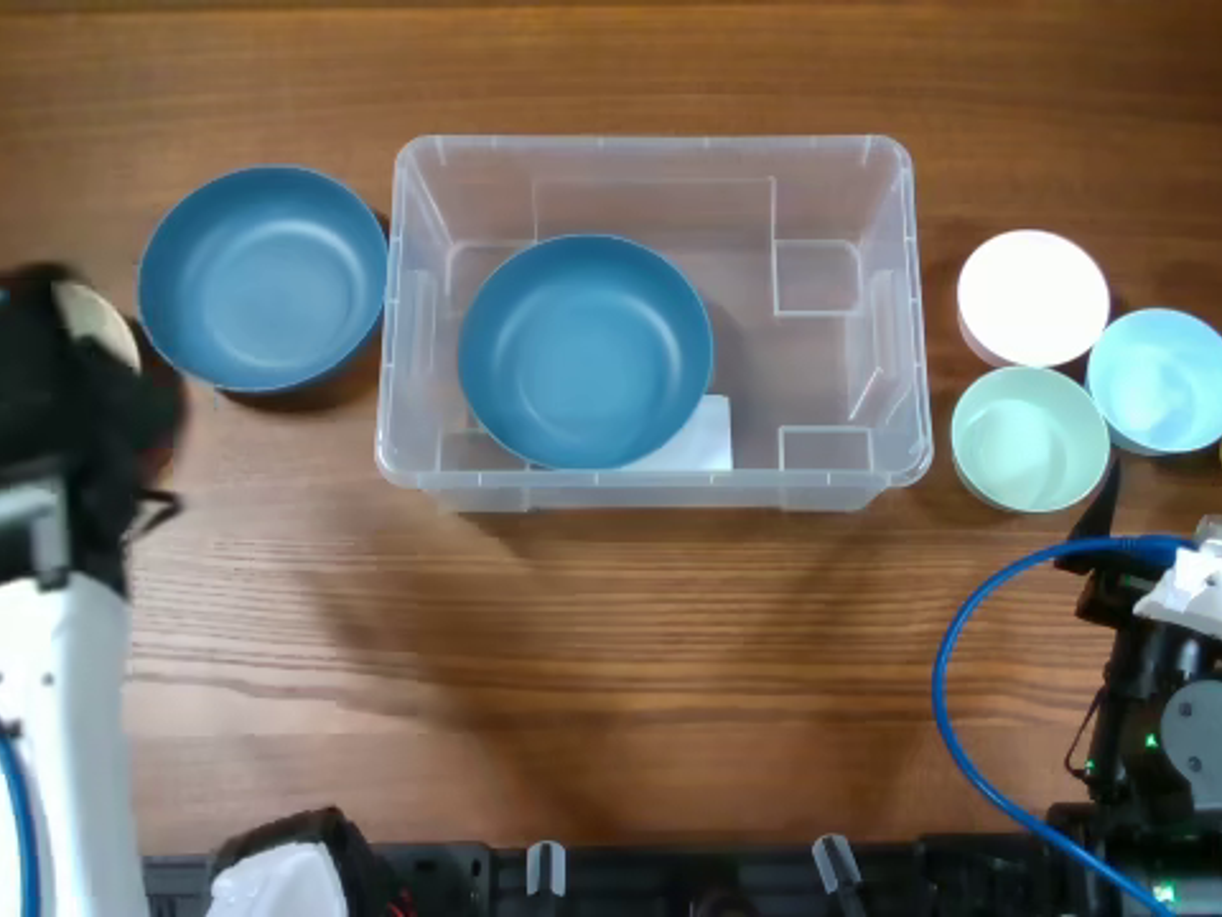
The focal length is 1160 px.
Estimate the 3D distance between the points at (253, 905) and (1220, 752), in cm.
49.9
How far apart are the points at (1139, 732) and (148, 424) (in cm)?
55.6
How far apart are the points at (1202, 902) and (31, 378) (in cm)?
63.2
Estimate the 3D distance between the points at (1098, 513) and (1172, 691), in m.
0.146
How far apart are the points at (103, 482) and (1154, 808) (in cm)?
53.9
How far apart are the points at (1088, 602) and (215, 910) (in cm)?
52.8
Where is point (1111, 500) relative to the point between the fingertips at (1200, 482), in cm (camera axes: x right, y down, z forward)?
-6.3, 1.1, -1.8
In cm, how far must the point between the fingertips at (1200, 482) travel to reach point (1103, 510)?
7.6
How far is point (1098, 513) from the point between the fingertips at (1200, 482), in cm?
8.0
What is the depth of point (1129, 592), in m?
0.682
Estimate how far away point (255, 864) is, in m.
0.659
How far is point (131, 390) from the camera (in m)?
0.630
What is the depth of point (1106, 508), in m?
0.713
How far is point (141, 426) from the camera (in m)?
0.636
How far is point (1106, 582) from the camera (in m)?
0.686
